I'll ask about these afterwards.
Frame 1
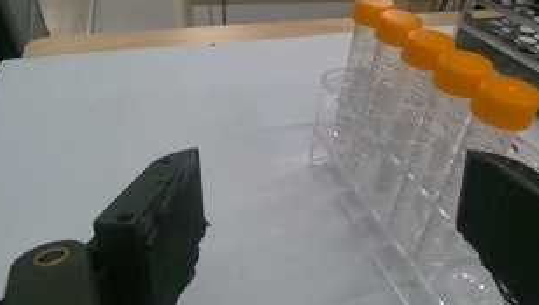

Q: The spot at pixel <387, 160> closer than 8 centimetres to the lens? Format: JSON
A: {"answer": false}
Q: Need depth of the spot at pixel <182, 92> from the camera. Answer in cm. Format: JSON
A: {"answer_cm": 34.9}
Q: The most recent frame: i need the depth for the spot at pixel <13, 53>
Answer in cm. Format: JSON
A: {"answer_cm": 126.4}
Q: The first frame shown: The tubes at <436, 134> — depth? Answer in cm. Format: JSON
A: {"answer_cm": 16.1}
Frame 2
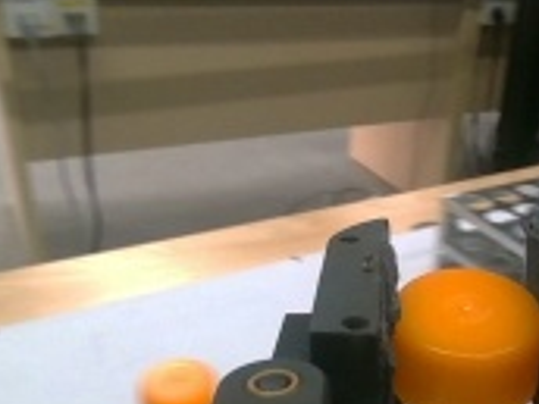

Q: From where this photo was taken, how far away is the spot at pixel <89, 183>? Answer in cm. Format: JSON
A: {"answer_cm": 165.4}
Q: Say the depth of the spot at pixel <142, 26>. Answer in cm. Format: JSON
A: {"answer_cm": 154.6}
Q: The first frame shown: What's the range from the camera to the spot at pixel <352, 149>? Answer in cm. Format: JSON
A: {"answer_cm": 22.3}
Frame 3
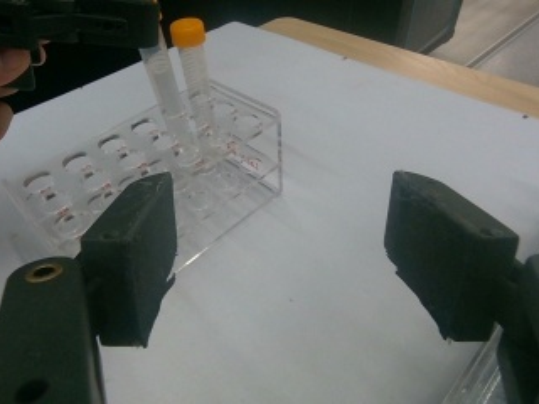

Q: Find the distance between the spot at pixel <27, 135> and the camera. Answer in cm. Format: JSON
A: {"answer_cm": 36.1}
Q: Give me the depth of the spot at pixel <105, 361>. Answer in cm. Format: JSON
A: {"answer_cm": 20.1}
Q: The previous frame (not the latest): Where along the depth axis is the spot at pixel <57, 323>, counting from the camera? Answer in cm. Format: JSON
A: {"answer_cm": 42.6}
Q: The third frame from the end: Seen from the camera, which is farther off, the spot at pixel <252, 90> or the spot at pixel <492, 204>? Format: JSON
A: {"answer": "spot at pixel <252, 90>"}
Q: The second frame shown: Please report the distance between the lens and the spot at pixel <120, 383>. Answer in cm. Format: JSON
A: {"answer_cm": 37.5}
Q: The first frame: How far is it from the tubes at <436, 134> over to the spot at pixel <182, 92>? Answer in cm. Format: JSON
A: {"answer_cm": 24.4}
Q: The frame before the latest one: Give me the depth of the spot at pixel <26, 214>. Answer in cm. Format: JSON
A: {"answer_cm": 166.2}
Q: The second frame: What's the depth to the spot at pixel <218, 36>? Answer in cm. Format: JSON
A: {"answer_cm": 160.4}
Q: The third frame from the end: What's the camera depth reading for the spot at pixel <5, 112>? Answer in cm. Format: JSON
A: {"answer_cm": 31.0}
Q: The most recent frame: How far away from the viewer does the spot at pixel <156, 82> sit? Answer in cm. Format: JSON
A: {"answer_cm": 22.8}
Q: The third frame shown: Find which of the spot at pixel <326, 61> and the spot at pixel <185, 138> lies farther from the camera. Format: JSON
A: {"answer": "spot at pixel <326, 61>"}
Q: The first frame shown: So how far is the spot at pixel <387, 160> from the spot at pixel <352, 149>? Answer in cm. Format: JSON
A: {"answer_cm": 4.3}
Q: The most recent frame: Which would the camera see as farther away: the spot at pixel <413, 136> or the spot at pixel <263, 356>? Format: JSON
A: {"answer": "spot at pixel <413, 136>"}
